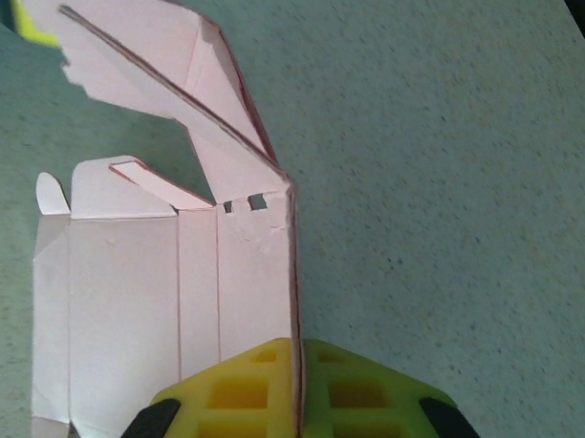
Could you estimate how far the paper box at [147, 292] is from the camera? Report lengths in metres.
0.189 metres
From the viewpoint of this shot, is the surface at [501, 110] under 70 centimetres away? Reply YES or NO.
YES
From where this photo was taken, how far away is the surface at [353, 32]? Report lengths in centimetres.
34.2 centimetres
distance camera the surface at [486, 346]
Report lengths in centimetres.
29.8 centimetres
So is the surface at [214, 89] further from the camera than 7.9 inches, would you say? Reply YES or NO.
NO
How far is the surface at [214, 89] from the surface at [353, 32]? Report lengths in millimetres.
285 millimetres
